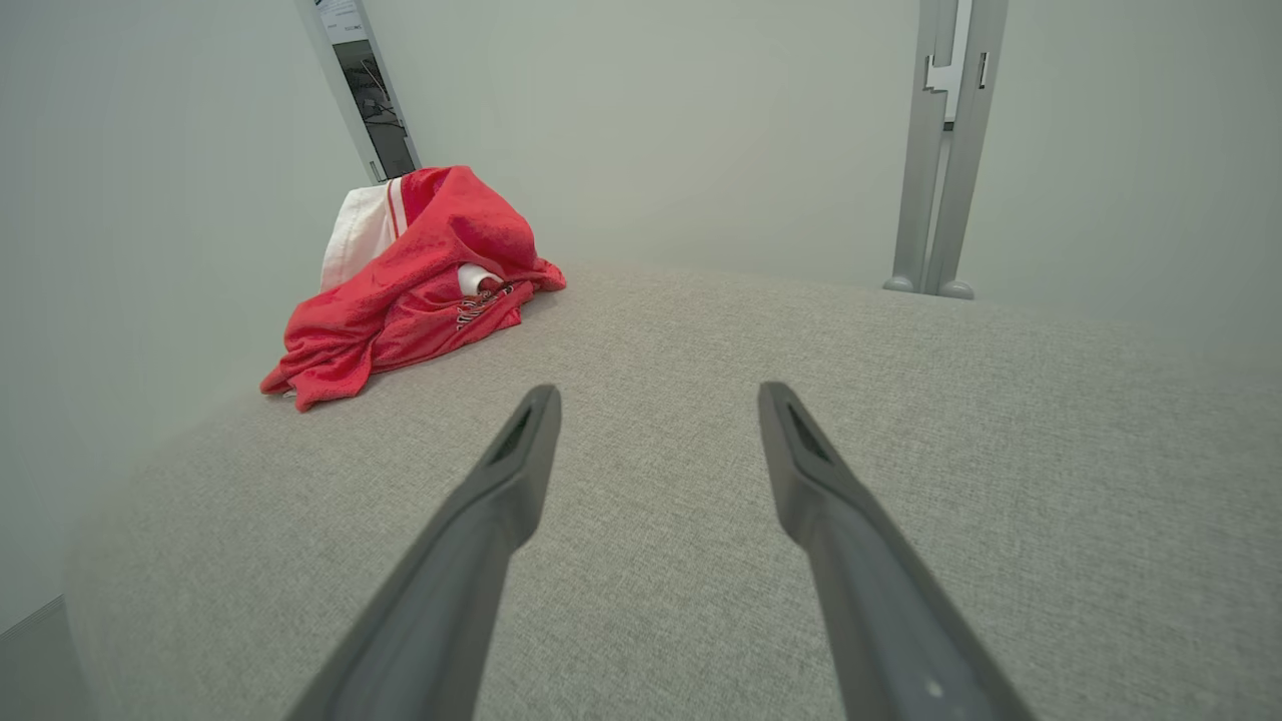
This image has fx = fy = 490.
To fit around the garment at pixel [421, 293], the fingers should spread 0.21 m.
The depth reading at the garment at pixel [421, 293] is 0.37 m.
